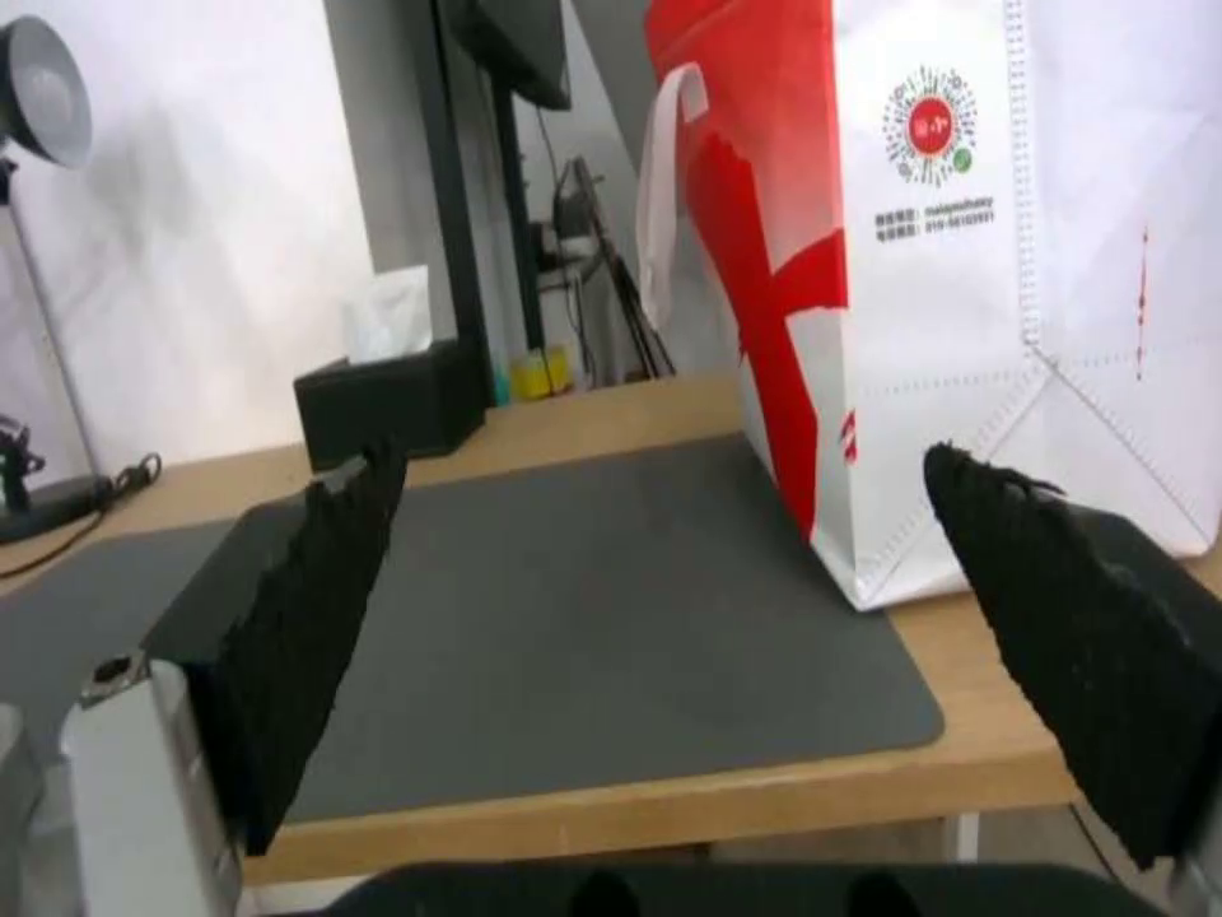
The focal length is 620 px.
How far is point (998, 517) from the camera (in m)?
0.101
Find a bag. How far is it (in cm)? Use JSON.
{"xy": [956, 199], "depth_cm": 31.4}
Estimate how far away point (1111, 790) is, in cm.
8.5
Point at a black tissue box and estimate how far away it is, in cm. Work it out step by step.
Position in the image: (421, 399)
Edge pixels: (302, 424), (483, 389)
Apparent size = √((483 − 302)² + (424 − 389)²) = 184 px
True size ≈ 23.2 cm
Depth = focal length × true size / apparent size = 620 × 23.2 / 184 = 78.2 cm
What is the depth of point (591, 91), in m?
2.855
